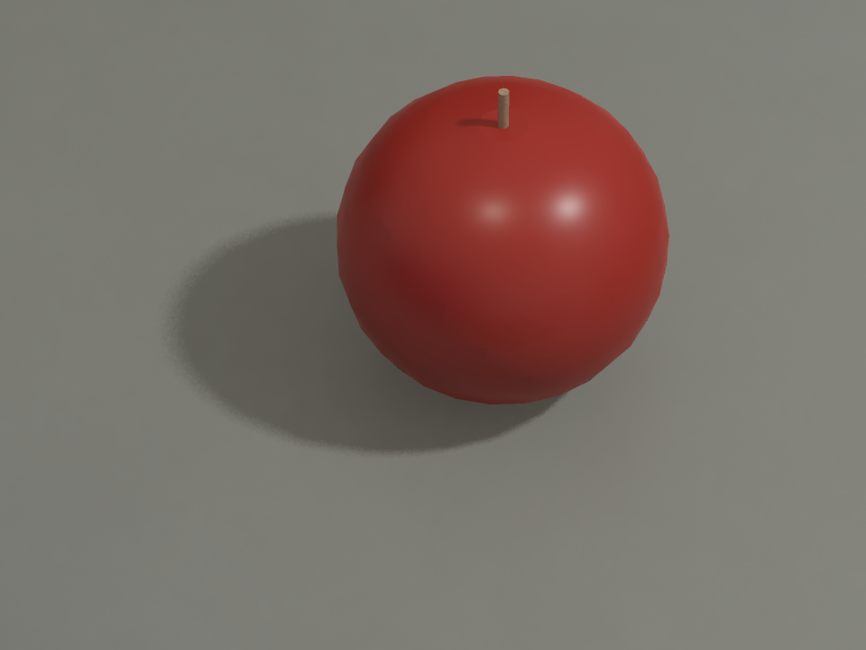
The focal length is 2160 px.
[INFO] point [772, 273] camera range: 22.7 inches
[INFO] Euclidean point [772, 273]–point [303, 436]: 5.3 inches
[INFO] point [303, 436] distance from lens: 21.2 inches
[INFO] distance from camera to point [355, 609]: 19.8 inches
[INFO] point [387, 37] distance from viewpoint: 25.4 inches
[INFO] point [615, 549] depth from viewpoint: 20.2 inches
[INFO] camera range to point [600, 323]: 19.9 inches
